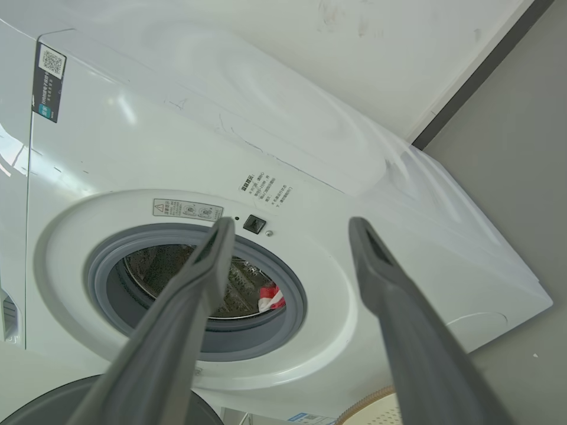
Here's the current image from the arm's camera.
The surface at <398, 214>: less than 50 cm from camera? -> Yes
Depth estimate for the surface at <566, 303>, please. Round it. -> 43 cm
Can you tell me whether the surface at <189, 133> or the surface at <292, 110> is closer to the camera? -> The surface at <189, 133>
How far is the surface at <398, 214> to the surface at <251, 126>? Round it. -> 20 cm
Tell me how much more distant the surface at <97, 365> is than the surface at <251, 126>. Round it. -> 25 cm
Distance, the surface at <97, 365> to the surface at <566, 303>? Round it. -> 83 cm
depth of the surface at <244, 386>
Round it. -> 61 cm
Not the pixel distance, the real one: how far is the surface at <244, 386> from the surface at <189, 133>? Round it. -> 55 cm
